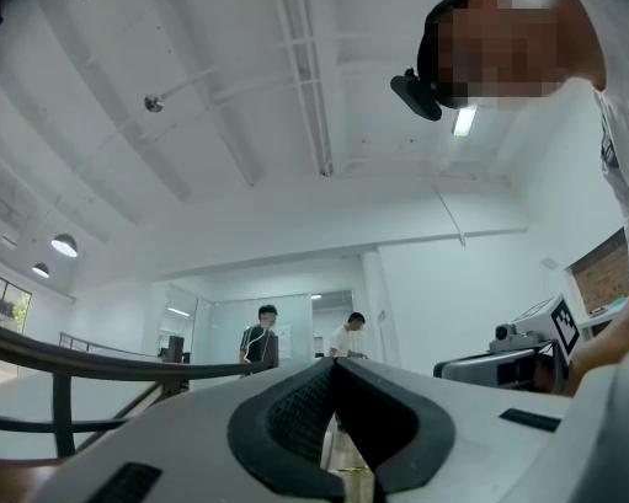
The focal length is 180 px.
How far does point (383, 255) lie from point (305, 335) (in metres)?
2.890

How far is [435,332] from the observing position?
172.3cm

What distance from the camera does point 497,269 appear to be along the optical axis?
188.0 cm

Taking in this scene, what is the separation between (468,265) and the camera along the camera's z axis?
2.003m

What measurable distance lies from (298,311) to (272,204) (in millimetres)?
2658

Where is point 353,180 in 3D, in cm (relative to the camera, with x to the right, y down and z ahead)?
(63.2, -119.4, 296.3)

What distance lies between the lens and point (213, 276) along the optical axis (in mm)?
4894

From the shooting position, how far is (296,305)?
4479 mm

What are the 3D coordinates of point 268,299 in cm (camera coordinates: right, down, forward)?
(-114.4, 117.7, 449.1)

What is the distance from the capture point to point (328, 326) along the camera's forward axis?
467.4 cm

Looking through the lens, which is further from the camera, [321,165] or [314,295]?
[314,295]

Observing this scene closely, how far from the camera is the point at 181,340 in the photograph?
2.181 metres

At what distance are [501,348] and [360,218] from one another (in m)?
2.523

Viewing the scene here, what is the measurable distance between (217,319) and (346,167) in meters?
4.554

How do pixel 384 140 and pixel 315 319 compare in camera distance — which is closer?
pixel 384 140

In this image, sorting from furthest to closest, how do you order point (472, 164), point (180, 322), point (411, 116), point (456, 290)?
point (180, 322) → point (472, 164) → point (411, 116) → point (456, 290)

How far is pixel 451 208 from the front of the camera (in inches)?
95.35

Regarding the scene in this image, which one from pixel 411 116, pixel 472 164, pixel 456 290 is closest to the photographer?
pixel 456 290

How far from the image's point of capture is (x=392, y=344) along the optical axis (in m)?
1.996

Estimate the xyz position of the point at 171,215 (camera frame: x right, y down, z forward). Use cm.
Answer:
(-297.5, -78.6, 344.6)

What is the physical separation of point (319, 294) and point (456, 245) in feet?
10.165

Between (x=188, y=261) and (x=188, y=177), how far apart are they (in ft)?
5.472
